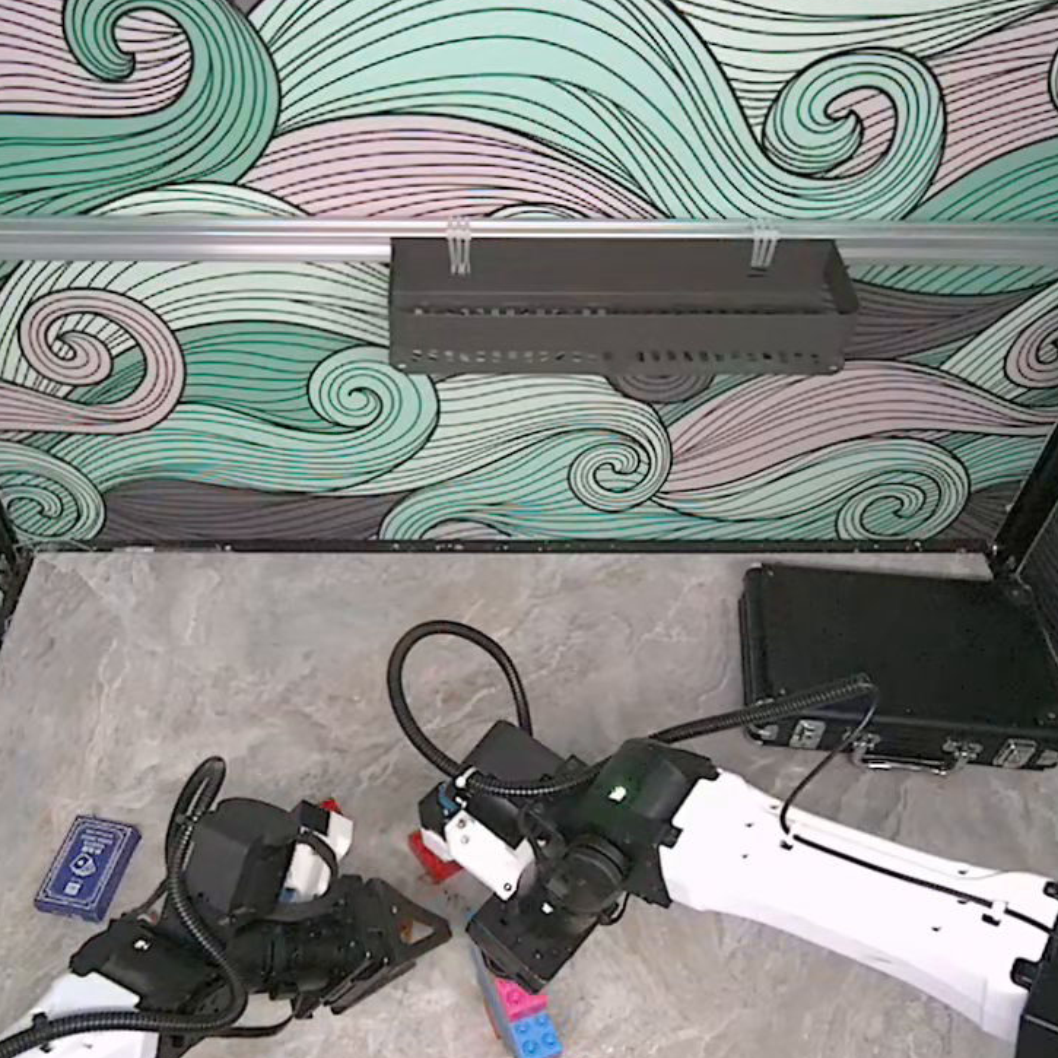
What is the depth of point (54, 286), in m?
1.03
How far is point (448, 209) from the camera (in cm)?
97.0
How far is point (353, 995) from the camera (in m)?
0.75
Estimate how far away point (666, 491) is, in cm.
123.7
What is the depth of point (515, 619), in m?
1.17
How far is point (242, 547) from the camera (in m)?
1.25
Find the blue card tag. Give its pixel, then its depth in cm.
(83, 877), 94.5 cm
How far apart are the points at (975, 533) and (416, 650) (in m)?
0.86
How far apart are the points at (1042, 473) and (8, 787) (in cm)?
114.2
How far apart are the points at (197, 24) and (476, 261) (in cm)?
29.4
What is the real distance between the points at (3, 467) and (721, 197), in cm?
80.7
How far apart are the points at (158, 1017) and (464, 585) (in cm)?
70.1
